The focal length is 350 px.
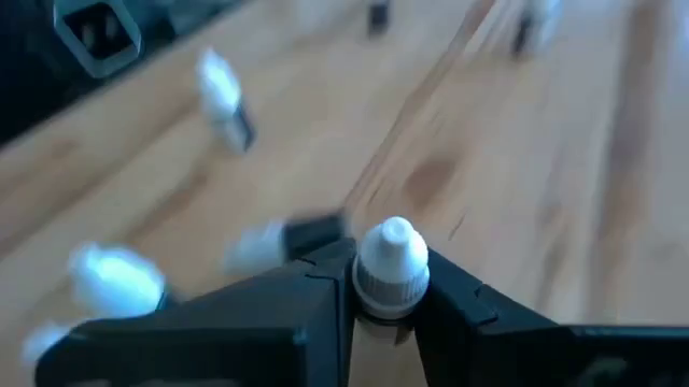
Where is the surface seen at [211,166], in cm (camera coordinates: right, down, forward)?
(-7.6, -1.6, 19.0)

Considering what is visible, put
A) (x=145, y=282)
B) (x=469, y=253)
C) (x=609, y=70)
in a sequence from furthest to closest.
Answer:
(x=609, y=70) → (x=469, y=253) → (x=145, y=282)

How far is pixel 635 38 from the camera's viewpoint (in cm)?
23.0

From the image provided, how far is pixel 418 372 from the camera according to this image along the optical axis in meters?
0.109

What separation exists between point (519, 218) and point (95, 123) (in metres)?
0.266

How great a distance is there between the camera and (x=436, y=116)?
0.197 m

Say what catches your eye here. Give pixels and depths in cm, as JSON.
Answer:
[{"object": "white-capped food coloring bottle", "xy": [393, 263], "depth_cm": 7.7}]

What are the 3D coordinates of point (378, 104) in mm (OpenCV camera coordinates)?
(16, -54, 211)

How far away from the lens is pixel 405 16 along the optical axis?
294 mm

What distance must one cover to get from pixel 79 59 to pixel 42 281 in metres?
0.172

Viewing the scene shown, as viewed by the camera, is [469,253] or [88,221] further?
[88,221]

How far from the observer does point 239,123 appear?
17.6 centimetres

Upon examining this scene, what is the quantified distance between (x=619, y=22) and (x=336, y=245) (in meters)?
0.282

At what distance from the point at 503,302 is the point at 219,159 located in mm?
167

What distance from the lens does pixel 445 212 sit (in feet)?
0.495

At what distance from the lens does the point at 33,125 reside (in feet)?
0.789

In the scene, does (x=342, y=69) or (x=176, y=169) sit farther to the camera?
(x=342, y=69)

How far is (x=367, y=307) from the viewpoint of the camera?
84 mm
